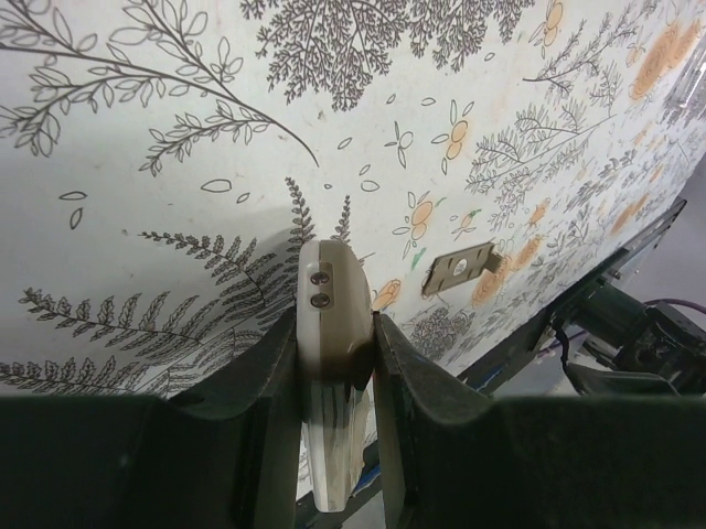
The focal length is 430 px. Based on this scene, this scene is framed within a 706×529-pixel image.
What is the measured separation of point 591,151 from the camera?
284 mm

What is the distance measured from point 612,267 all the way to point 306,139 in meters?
0.54

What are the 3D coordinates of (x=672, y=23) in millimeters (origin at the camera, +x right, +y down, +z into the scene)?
(196, -146, 256)

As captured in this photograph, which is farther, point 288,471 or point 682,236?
point 682,236

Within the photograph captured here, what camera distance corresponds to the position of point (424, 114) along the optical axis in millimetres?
153

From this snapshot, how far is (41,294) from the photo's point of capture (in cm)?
9.9

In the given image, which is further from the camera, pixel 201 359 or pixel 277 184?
pixel 201 359

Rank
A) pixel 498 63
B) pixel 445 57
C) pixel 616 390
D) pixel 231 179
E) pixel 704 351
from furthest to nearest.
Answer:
pixel 704 351 → pixel 616 390 → pixel 498 63 → pixel 445 57 → pixel 231 179

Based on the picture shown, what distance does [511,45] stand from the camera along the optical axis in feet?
0.54

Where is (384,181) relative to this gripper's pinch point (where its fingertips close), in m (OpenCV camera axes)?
(0.016, -0.050, 0.010)

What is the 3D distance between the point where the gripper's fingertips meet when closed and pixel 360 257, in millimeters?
35

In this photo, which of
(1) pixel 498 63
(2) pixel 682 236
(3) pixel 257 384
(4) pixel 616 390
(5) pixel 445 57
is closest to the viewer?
(3) pixel 257 384

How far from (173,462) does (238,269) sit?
97mm

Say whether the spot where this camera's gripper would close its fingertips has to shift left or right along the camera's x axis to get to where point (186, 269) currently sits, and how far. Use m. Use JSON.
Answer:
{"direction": "left", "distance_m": 0.043}

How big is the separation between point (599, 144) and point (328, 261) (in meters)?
0.25

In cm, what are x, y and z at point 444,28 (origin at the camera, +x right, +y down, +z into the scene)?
(3.2, -7.7, 13.6)

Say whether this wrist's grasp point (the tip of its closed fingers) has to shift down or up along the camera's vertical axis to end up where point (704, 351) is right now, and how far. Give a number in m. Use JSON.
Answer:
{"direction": "down", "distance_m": 0.063}

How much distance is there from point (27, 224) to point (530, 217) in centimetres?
26.2

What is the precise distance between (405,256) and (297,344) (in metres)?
0.10

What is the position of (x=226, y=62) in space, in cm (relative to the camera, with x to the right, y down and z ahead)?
(-2.7, -4.7, 9.8)

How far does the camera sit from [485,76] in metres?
0.17

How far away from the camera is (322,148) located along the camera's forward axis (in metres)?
0.13

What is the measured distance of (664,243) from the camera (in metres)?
0.69

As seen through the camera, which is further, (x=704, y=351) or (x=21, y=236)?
(x=704, y=351)

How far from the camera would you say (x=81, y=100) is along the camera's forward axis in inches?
3.31

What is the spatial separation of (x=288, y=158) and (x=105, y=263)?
5.6cm

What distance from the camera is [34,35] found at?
2.93 inches
